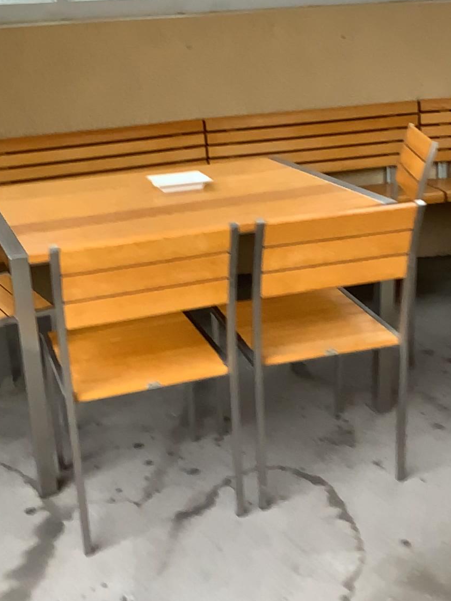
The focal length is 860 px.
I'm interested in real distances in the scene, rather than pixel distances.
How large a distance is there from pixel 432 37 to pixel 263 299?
2.29m

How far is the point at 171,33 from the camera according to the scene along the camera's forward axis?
3.93 metres

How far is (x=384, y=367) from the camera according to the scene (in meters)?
3.12

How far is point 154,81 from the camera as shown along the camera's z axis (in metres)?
3.94

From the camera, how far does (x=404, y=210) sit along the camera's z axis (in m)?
2.40

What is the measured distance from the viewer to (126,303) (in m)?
2.01

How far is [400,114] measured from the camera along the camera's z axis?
4.20 m

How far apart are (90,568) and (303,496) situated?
64 cm

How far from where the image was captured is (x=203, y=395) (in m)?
3.04

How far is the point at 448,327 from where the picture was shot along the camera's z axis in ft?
11.6

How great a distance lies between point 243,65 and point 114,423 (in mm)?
1961

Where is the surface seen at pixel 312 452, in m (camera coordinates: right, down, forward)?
(0.27, 0.48, 2.71)

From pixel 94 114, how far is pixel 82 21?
0.40 meters

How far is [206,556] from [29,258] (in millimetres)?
889

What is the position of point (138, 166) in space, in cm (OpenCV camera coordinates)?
(-40, -62, 394)

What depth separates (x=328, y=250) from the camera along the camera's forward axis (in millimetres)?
2174

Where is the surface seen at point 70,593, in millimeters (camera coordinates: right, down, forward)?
(-381, 719, 2107)
